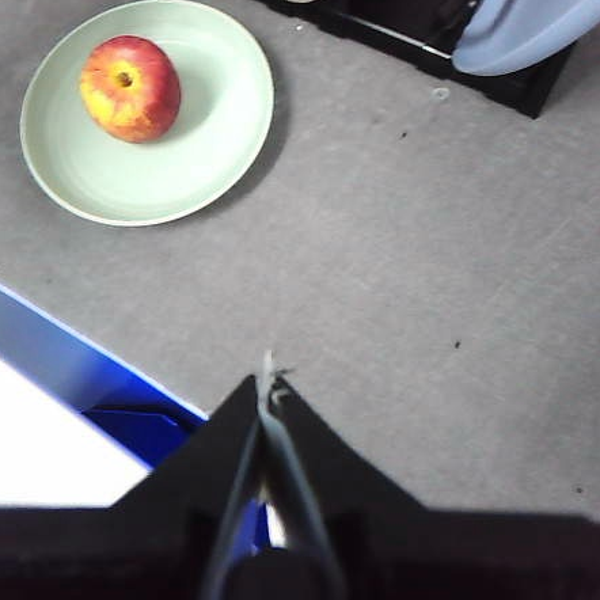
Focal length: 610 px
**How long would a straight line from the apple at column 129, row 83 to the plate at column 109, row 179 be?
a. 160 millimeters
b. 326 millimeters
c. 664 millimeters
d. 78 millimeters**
d

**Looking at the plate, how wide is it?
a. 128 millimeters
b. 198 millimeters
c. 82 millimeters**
b

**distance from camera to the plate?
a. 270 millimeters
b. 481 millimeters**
b

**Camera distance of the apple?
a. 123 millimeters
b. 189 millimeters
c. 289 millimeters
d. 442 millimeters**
d

